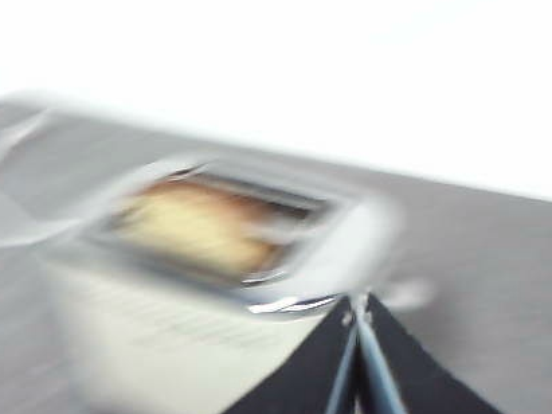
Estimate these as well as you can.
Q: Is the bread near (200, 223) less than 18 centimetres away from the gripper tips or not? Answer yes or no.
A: No
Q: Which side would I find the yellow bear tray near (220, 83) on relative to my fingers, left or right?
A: Not in the image
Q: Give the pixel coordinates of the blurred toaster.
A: (208, 277)
